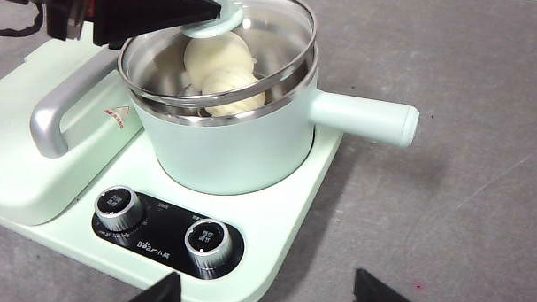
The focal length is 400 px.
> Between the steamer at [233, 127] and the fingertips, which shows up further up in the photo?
the steamer at [233, 127]
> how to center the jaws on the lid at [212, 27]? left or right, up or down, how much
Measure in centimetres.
3.9 centimeters to the left and 7.5 centimeters up
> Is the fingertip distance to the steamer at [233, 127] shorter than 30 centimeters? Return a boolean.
true
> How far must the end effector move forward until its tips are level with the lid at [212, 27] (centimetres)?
approximately 20.9 centimeters
